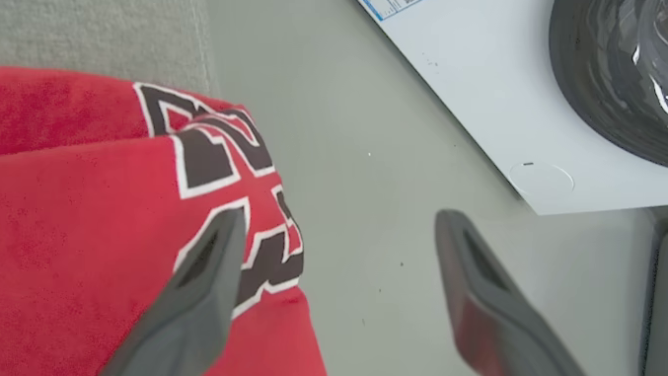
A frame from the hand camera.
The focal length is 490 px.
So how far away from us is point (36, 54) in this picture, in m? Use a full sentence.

The distance between the lens and point (36, 54) is 0.152 m.

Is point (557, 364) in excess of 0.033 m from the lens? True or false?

True

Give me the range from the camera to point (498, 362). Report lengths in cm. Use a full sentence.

The camera is separated from point (498, 362) by 7.1 cm.

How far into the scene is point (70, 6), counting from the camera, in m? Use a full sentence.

Point (70, 6) appears at a camera distance of 0.162 m.

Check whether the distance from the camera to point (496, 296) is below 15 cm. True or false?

True

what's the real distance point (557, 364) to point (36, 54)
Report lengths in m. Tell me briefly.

Straight-line distance, point (557, 364) to point (36, 54): 0.166 m.

